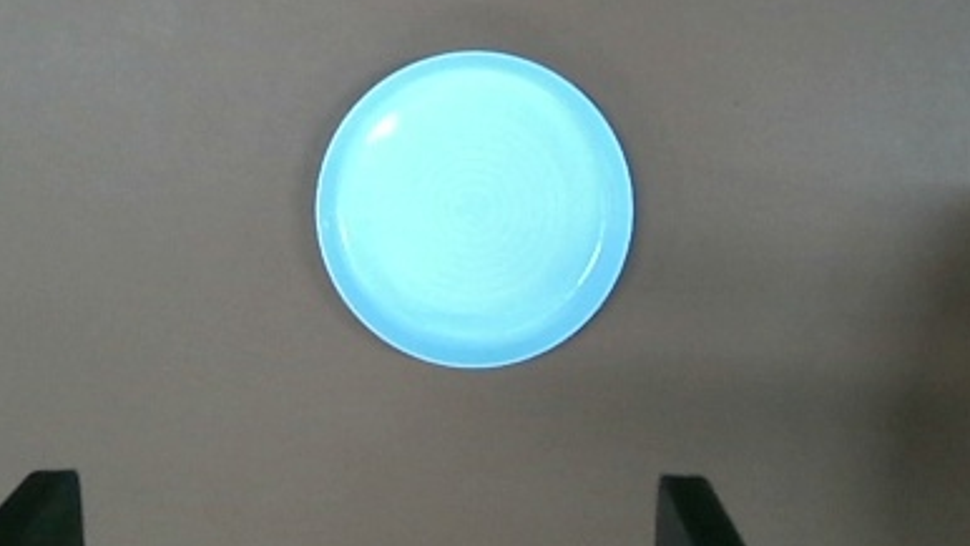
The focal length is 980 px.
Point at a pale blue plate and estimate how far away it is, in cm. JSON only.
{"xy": [473, 210], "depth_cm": 58.5}
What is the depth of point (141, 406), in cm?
59.3
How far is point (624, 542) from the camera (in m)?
0.590
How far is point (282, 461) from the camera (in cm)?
59.2
